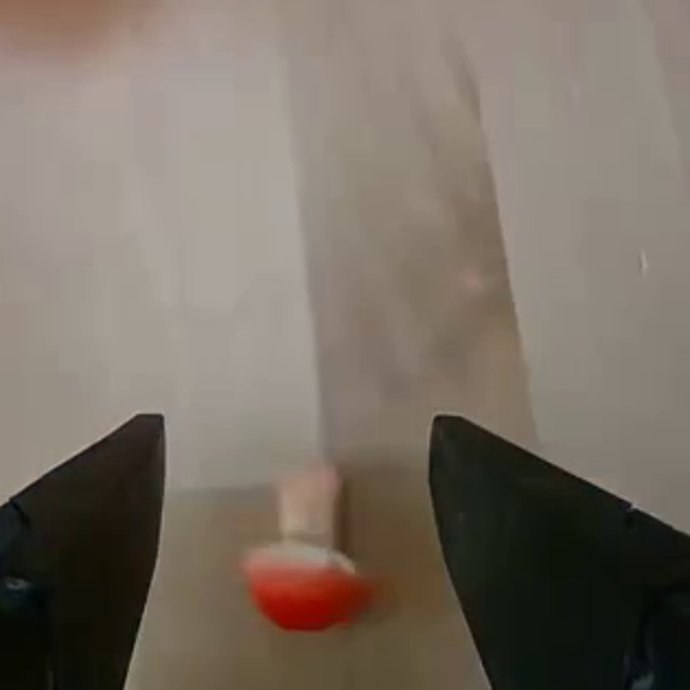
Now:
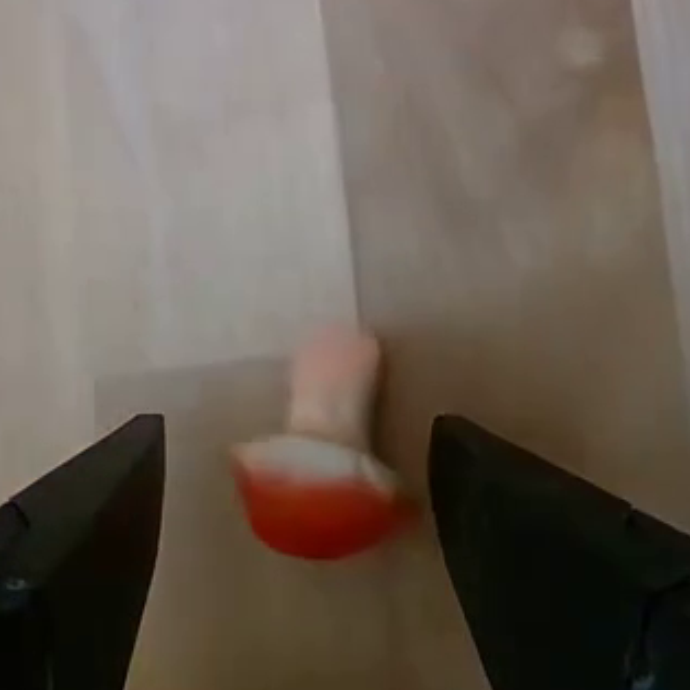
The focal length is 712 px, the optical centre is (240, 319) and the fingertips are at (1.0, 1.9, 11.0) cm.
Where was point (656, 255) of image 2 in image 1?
[526, 426]
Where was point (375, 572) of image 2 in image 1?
[342, 645]
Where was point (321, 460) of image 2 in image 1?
[305, 555]
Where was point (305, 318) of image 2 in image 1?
[289, 457]
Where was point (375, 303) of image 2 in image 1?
[337, 448]
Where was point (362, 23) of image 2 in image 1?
[330, 251]
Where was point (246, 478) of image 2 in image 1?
[252, 572]
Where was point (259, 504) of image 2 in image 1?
[262, 590]
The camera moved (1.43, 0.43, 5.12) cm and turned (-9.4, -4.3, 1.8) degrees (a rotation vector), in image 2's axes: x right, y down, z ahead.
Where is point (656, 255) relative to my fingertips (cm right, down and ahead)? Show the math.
Match in image 1: (526, 426)
Lens distortion: small
Corrected for the turn = (526, 426) rotated by (9.4, 4.3, -1.8) degrees = (588, 300)
Disparity in x = 588 − 656 = -68 px
Pixels from centre = 588 − 240 = 348 px
Depth = (focal length × move right − pixels from centre × move ahead) ÷ disparity = (712 × 1.43 − 348 × 5.12) ÷ (-68) = (1018.16 − 1781.76) ÷ (-68) = -763.6 ÷ (-68) = 11.2 cm
Right of the camera = (x − centre x) × depth ÷ focal length = (656 − 240) × 11.2 ÷ 712 = 6.5 cm
Down from the camera = (y − centre y) × depth ÷ focal length = (255 − 319) × 11.2 ÷ 712 = -1.0 cm
From the fingertips = (right, down, depth) − fingertips = (6.5, -1.0, 11.2) − (1.0, 1.9, 11.0) = (5.5, -2.9, 0.2) cm
Between the fingers? no
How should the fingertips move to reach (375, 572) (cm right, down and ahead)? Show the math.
Match in image 1: (342, 645)
Lens distortion: small
Corrected for the turn = (342, 645) rotated by (9.4, 4.3, -1.8) degrees = (398, 512)
Disparity in y = 512 − 572 = -60 px
Pixels from centre = 512 − 319 = 193 px
Depth = (focal length × move down − pixels from centre × move ahead) ÷ disparity = (712 × 0.43 − 193 × 5.12) ÷ (-60) = (306.16 − 988.16) ÷ (-60) = -682 ÷ (-60) = 11.4 cm
Right of the camera = (x − centre x) × depth ÷ focal length = (375 − 240) × 11.4 ÷ 712 = 2.2 cm
Down from the camera = (y − centre y) × depth ÷ focal length = (572 − 319) × 11.4 ÷ 712 = 4.1 cm
From the fingertips = (right, down, depth) − fingertips = (2.2, 4.1, 11.4) − (1.0, 1.9, 11.0) = (1.2, 2.2, 0.4) cm
Between the fingers? no
